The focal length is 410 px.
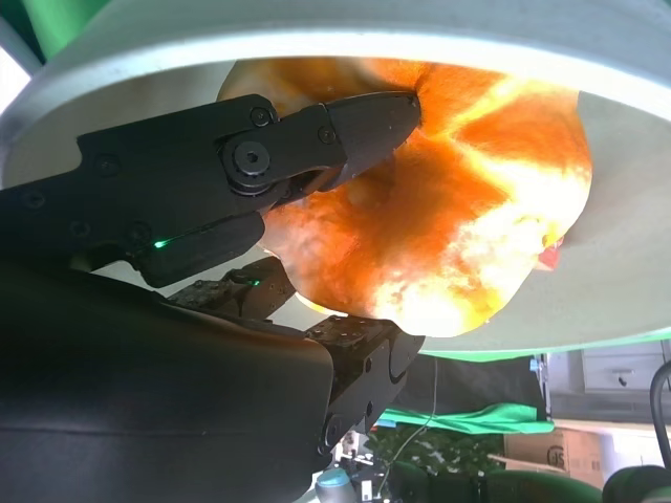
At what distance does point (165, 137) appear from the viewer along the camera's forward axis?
0.230 feet

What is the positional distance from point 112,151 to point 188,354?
3.5 centimetres

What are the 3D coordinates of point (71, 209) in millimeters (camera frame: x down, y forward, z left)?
(-6, 62, 41)

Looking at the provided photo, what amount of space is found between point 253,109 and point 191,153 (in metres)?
0.016

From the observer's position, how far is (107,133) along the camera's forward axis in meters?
0.066

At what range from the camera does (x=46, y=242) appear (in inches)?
2.38

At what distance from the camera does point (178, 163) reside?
71 millimetres

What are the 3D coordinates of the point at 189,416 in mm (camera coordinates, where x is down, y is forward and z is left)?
(24, 58, 22)

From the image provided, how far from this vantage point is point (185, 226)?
0.071 meters

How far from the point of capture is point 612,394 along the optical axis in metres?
1.747

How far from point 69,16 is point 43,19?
0.036 feet

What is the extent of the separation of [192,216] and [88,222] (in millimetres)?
16

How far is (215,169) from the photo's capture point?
0.243 ft

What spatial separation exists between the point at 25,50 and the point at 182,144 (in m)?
0.135

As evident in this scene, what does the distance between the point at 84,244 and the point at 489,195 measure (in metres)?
0.088

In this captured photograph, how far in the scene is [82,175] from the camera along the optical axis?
6.3 cm

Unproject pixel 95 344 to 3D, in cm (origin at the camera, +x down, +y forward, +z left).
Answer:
(1.2, 5.1, 3.1)

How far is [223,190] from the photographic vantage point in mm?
74
